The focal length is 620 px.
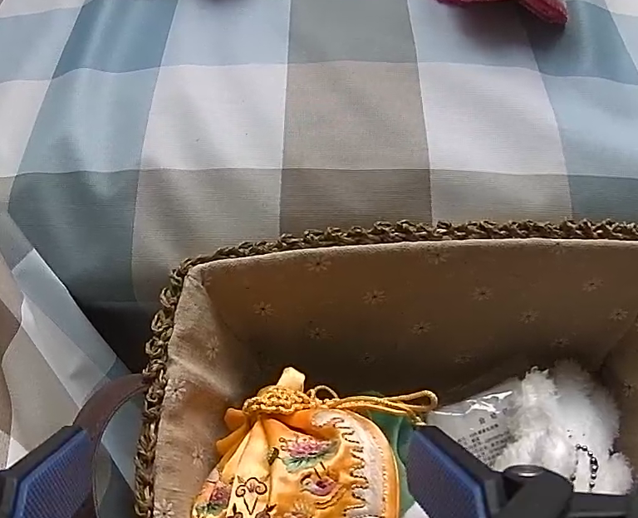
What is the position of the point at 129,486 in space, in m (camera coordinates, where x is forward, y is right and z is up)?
(0.199, -0.065, -0.079)

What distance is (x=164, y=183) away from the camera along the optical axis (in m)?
0.261

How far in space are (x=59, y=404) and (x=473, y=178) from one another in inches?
7.33

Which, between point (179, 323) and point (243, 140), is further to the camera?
point (243, 140)

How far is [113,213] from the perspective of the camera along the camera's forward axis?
0.847ft

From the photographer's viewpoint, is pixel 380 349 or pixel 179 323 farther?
pixel 380 349

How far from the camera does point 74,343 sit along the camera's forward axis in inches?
9.94

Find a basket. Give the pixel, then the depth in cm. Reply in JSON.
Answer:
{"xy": [446, 300], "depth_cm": 25.6}

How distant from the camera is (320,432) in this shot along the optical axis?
199mm

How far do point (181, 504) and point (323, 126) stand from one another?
0.168 metres

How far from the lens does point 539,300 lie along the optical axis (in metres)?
0.256

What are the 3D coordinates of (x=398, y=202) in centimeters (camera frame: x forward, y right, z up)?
(25.6, 3.3, 2.3)

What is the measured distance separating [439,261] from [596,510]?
0.522ft

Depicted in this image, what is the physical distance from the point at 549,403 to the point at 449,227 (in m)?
0.082

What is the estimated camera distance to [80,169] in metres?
0.264

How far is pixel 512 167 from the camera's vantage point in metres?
0.260

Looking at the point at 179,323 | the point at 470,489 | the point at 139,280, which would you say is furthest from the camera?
the point at 139,280

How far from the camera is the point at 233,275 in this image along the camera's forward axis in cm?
23.8
